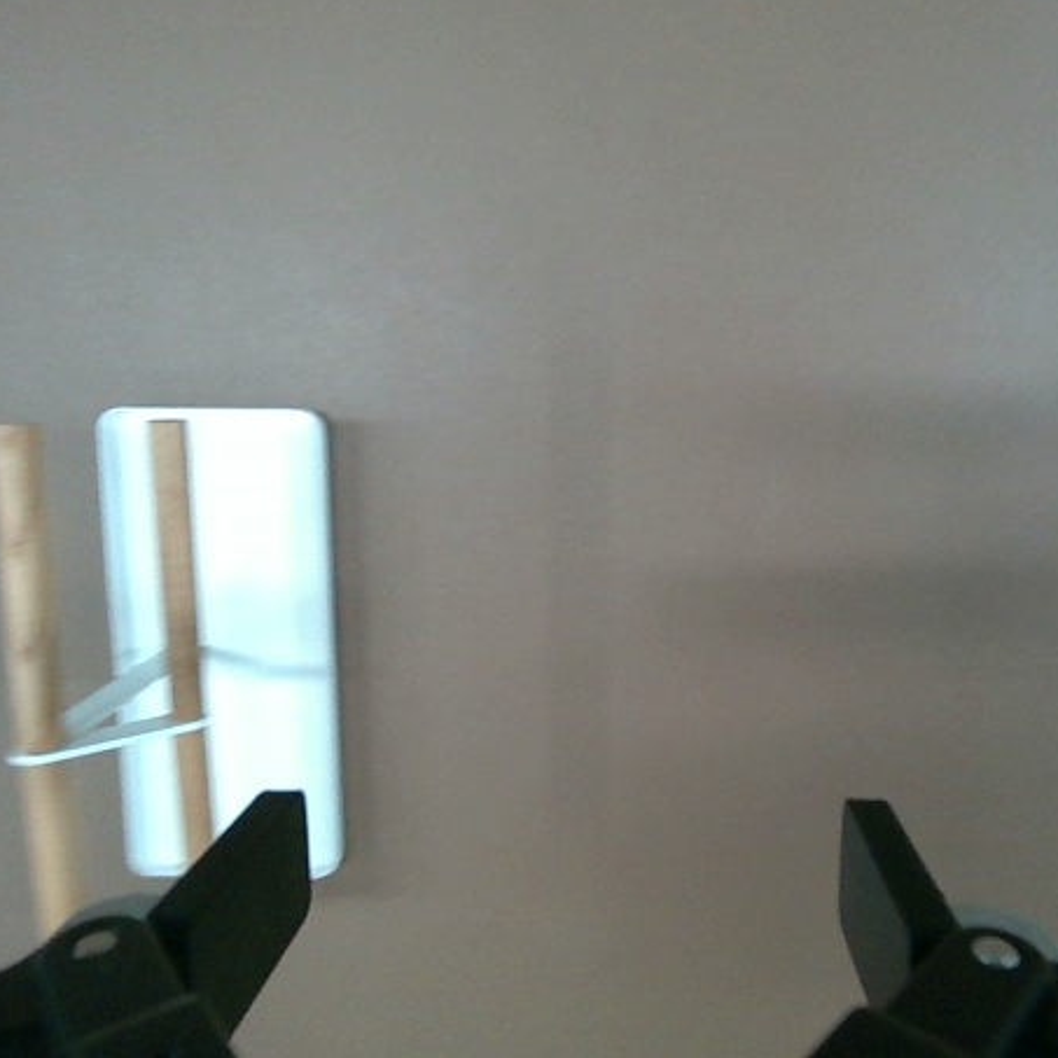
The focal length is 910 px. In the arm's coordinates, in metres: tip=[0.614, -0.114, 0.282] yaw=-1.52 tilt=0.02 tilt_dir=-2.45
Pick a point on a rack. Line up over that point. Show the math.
Rack: pixel (251, 615)
Spot straight below the gripper: (605, 572)
Offset right in the image ≈ -0.176 m
Offset up in the image ≈ -0.018 m
Image right, in the arm's axes = (cos(yaw), sin(yaw)) = (cos(-1.52), sin(-1.52)) = (0.051, -0.999)
Image up, in the arm's axes = (-sin(yaw), cos(yaw)) = (0.999, 0.051)
Move = offset right · image right + offset up · image up = -0.176 · (0.051, -0.999) + (-0.018) · (0.999, 0.051) = (-0.027, 0.175) m
Target = tip + move = (0.614, -0.114) + (-0.027, 0.175) = (0.587, 0.061) m
Length of the move = √((-0.027)² + 0.175²) = 0.177 m
Lined up before the move (within 0.02 m)? 0.177 ≥ 0.02, so no
